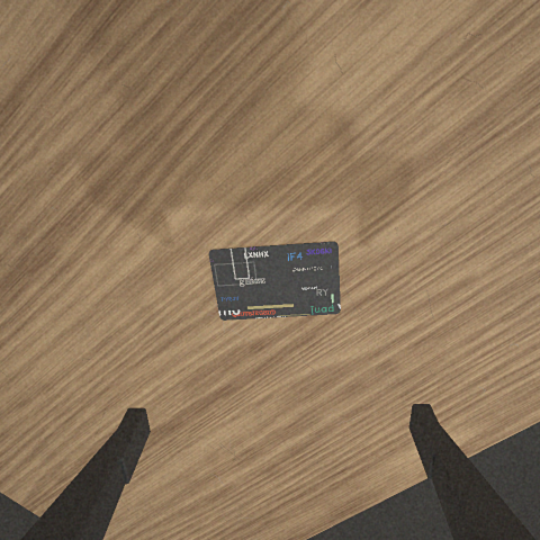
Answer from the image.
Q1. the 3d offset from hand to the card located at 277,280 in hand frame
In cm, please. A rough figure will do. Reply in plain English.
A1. 0 centimeters to the left, 1 centimeter up and 12 centimeters forward to get there.

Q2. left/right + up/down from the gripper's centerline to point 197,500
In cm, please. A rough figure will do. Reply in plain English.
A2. 8 centimeters to the left and 22 centimeters down to line up with point 197,500.

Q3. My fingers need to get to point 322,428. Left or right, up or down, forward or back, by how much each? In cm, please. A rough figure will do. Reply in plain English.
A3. Roughly 3 centimeters to the right, 13 centimeters down and 12 centimeters forward.

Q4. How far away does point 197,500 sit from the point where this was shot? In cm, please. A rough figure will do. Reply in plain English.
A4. The camera is 35 centimeters from point 197,500.

